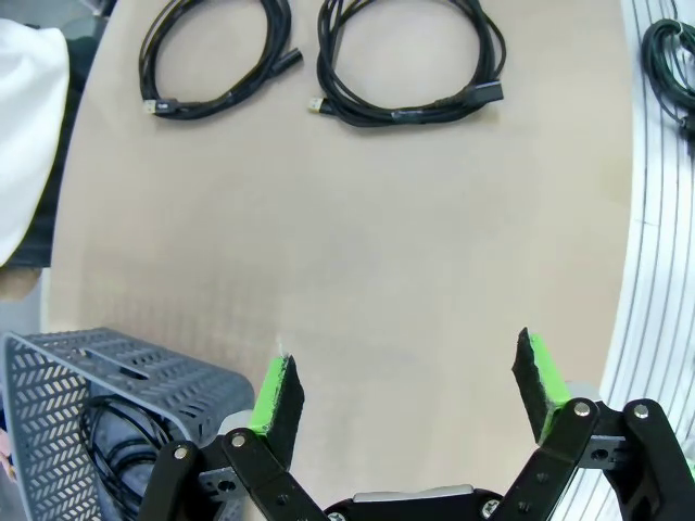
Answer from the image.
The depth of the spot at (616,238) is 0.288 m.
Going straight from the spot at (573,370) to the spot at (176,87) covers 0.463 m.
From the viewpoint of this photo, the spot at (176,87) is 0.347 m away.
The estimated depth of the spot at (114,344) from the camera is 0.319 m.
